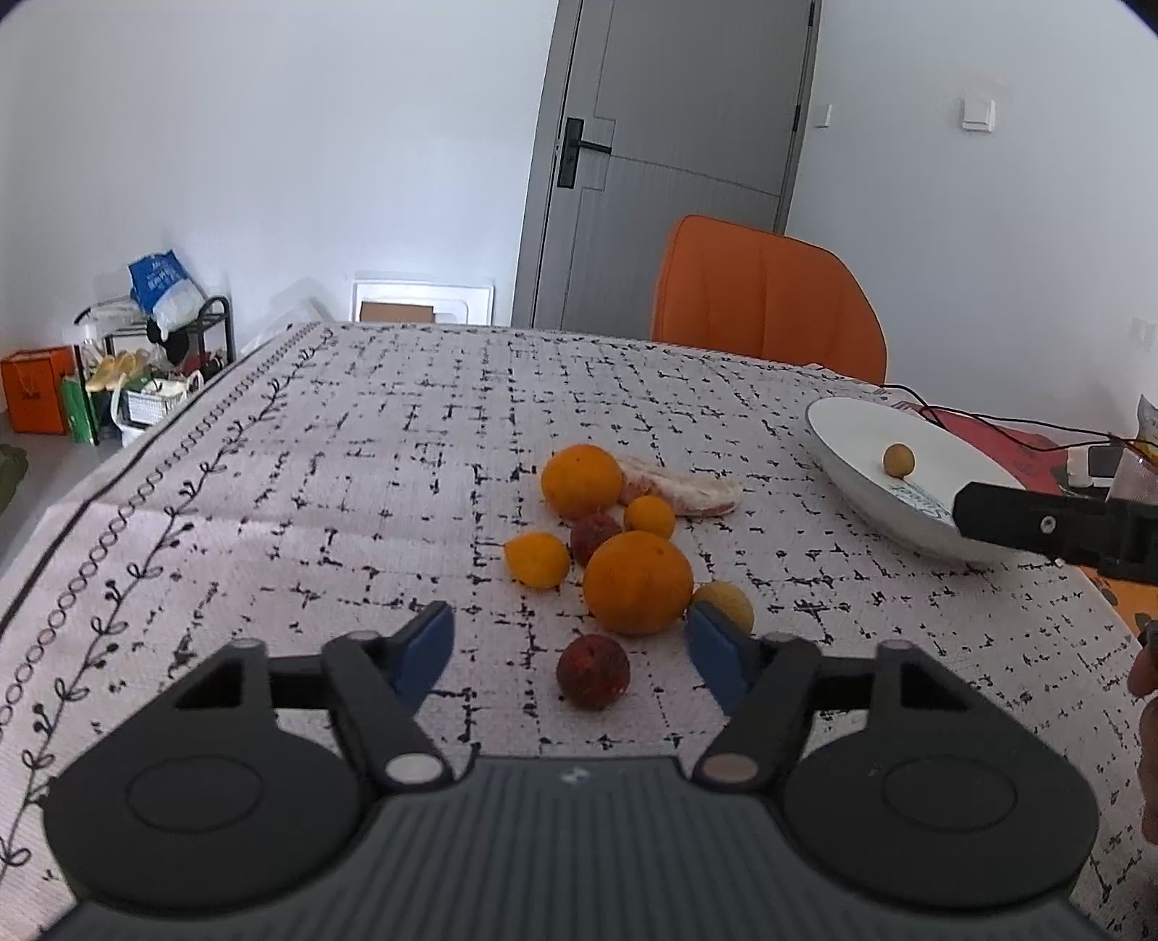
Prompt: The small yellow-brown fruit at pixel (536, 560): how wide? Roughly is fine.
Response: 24 mm

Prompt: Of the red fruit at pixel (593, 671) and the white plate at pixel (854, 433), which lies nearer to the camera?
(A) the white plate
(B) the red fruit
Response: B

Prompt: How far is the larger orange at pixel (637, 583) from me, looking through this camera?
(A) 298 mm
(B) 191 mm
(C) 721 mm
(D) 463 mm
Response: B

